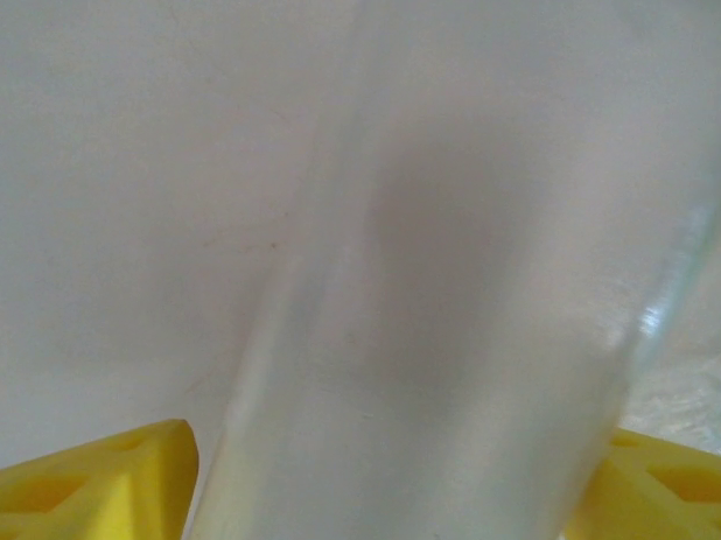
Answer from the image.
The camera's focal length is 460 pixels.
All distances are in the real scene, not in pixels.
**Calculate the distance from pixel [26, 124] to pixel [250, 155].**
2.3 inches

**What's the camera depth reading for pixel [26, 124]?**
4.6 inches

**Depth reading at pixel [250, 155]?**
4.4 inches

**Find the distance between pixel [282, 516] and the camera.**
4.9 inches

